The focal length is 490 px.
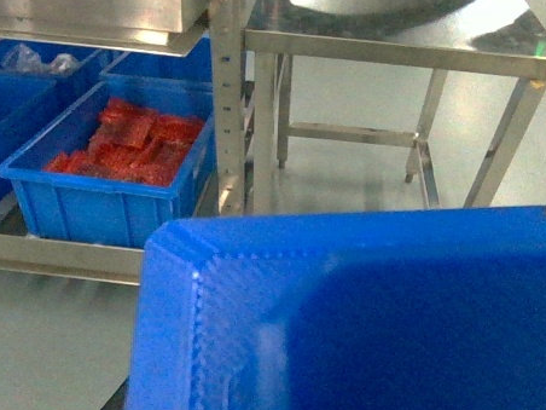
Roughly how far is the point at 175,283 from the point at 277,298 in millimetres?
20

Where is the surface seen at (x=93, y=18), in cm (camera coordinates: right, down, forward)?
(-23.8, -24.8, 64.9)

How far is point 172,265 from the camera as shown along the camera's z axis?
84 millimetres

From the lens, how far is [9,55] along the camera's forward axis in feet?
5.195

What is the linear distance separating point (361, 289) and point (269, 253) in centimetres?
1.7

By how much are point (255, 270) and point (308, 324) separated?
15mm

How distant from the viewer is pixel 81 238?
103.9cm

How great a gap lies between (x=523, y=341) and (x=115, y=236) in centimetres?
102.2

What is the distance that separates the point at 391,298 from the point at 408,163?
5.831ft

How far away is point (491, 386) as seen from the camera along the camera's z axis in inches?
2.42

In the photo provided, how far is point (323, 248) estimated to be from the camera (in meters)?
0.076

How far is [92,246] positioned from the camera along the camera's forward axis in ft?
3.315

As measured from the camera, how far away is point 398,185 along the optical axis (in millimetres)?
1775

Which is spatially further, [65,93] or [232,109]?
[65,93]

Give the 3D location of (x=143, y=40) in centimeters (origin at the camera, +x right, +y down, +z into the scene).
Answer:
(-17.8, -22.6, 66.9)

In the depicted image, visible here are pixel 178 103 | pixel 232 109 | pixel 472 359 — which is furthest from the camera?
pixel 178 103

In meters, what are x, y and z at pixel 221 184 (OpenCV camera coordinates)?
(-0.106, -0.043, 1.019)

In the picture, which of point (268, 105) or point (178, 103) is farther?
point (178, 103)

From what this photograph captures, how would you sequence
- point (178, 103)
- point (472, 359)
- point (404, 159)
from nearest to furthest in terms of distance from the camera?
point (472, 359) → point (178, 103) → point (404, 159)

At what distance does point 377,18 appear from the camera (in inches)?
35.08

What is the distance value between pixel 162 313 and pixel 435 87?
1.560 metres

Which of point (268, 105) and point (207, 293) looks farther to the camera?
point (268, 105)

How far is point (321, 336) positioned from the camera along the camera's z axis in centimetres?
6.3
